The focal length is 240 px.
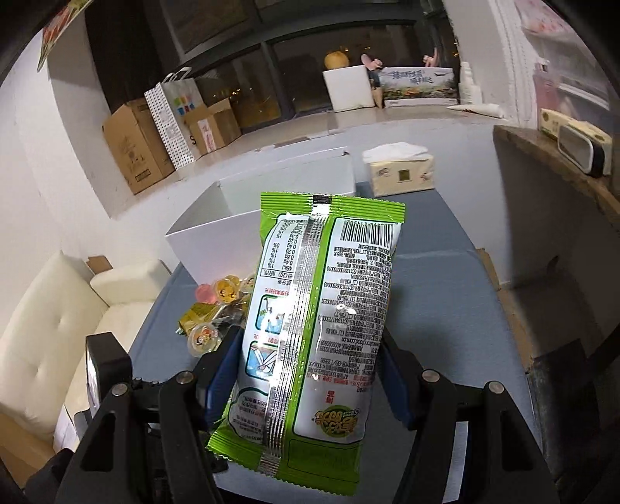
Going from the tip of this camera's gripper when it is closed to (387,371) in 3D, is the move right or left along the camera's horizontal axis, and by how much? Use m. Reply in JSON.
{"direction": "right", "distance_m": 0.033}

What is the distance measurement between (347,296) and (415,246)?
27.5 centimetres

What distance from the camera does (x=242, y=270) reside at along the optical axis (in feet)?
1.15

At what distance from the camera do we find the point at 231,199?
1.623 ft

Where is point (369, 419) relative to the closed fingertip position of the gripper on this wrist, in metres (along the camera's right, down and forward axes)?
(0.058, 0.103, 0.054)

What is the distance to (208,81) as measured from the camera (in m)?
0.83

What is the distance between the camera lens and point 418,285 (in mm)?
278

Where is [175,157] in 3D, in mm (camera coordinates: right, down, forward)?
(-545, -465, 814)

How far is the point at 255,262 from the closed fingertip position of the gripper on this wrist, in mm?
222

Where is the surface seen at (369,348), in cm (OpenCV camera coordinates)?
(2.7, 3.4, 9.3)

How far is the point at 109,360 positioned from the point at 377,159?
48.2 centimetres

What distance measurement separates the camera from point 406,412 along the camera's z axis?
62mm

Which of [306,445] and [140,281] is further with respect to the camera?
[140,281]

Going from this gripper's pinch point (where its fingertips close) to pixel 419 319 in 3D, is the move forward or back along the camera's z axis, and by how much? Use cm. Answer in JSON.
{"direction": "forward", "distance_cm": 11.5}

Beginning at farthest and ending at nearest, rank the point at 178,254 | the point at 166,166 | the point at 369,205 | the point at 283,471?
1. the point at 166,166
2. the point at 178,254
3. the point at 369,205
4. the point at 283,471

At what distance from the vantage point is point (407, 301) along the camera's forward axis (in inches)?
10.52

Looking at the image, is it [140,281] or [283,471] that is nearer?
[283,471]

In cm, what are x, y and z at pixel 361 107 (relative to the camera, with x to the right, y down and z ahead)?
(21.5, -61.5, 74.3)

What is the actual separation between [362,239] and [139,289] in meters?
1.06

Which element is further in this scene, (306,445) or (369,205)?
(369,205)

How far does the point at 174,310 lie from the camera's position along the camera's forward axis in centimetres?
37.3

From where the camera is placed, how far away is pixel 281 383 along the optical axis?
0.09 metres

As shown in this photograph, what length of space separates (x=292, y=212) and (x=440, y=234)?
302 mm

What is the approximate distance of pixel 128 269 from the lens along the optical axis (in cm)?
85.7

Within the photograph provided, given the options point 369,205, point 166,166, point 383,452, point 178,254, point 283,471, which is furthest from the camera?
point 166,166

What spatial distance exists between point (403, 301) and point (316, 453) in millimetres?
223

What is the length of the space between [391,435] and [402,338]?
106 millimetres
